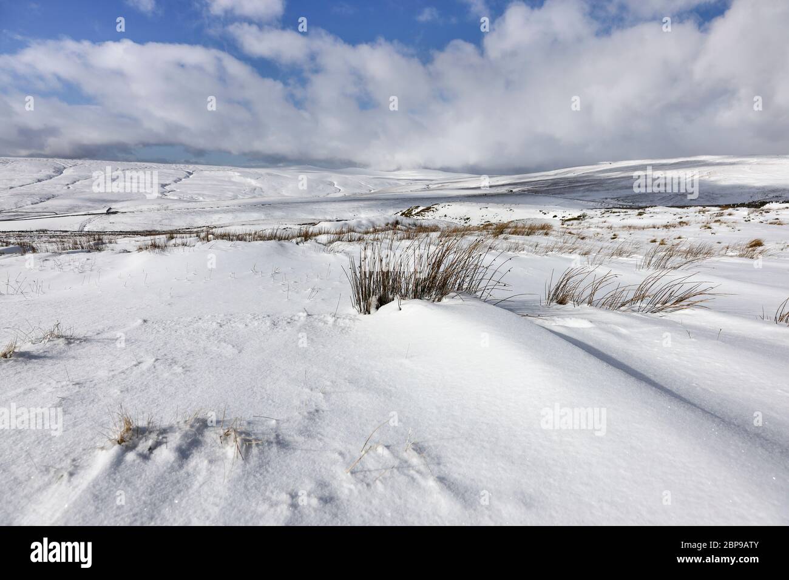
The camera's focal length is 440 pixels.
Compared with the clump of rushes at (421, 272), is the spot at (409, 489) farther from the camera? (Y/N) N
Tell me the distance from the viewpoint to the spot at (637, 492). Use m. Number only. 1.018
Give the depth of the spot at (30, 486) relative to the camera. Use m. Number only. 1.033
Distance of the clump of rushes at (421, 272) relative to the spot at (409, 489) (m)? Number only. 1.399
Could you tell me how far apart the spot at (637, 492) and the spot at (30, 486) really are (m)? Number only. 1.428
